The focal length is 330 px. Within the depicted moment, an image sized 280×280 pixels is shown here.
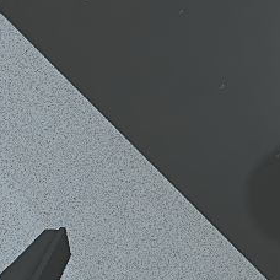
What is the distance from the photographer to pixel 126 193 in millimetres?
1247

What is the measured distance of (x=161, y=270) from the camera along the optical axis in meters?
1.144

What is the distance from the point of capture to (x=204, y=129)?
0.309m

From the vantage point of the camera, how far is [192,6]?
32.9cm

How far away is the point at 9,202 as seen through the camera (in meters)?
1.533

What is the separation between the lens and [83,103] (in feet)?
4.554

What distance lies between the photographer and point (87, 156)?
1.351 meters
